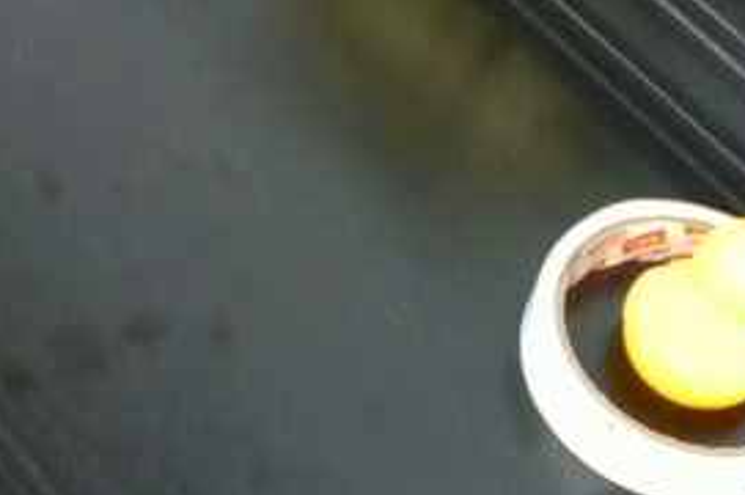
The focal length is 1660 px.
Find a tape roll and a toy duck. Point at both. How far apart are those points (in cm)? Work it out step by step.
Tape roll: at (652, 466), depth ~ 44.3 cm
Toy duck: at (702, 328), depth ~ 45.8 cm
Difference across the image ~ 4.0 cm
Depth difference = 45.8 - 44.3 = 1.5 cm
Total distance = sqrt(difference across the image**2 + depth difference**2) = sqrt(4.0**2 + 1.5**2) = 4.3 cm
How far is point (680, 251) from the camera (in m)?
0.491
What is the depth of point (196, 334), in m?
0.445
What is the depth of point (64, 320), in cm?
43.8
